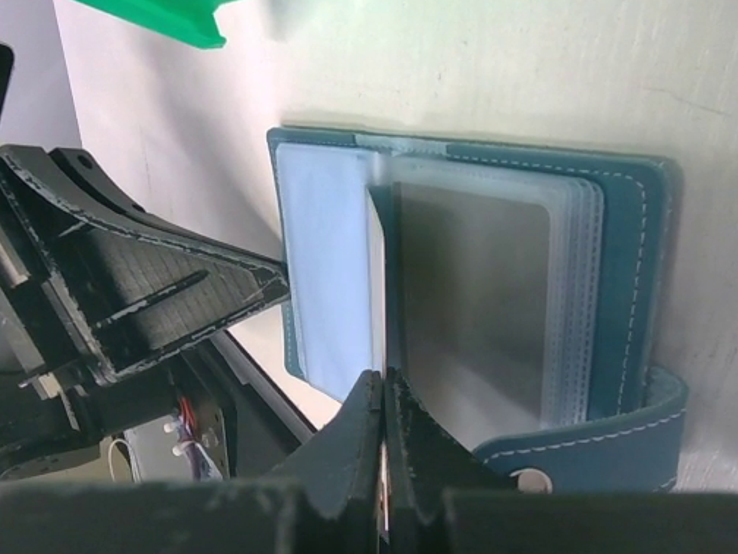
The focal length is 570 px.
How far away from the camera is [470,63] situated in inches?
5.50

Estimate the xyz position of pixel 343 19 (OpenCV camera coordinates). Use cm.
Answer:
(-0.8, -7.8, 17.8)

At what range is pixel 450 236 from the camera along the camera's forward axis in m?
0.15

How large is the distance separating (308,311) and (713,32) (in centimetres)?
15.7

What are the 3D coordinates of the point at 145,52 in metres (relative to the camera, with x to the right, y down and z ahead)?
(-0.129, -0.130, 0.344)

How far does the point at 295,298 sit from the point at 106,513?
194 millimetres

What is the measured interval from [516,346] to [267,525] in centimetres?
11.6

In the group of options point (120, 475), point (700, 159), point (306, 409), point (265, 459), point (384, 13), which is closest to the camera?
point (700, 159)

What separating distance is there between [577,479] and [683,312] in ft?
0.13

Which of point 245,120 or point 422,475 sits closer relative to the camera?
point 422,475

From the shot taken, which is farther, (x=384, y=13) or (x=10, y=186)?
(x=10, y=186)

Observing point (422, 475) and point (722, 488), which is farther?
point (722, 488)

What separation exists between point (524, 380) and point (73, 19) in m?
0.49

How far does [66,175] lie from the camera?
24.5cm

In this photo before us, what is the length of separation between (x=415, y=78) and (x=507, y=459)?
0.10 m

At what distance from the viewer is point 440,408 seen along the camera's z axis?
0.17 metres

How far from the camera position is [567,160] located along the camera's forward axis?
12.0 centimetres

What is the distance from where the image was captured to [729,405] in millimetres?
104

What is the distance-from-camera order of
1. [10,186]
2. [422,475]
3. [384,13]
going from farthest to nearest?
[10,186]
[384,13]
[422,475]

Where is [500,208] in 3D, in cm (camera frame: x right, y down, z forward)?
(3.0, -1.6, 13.2)

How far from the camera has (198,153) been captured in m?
0.31

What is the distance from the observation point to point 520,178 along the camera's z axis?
12.5cm

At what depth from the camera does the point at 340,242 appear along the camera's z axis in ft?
0.62
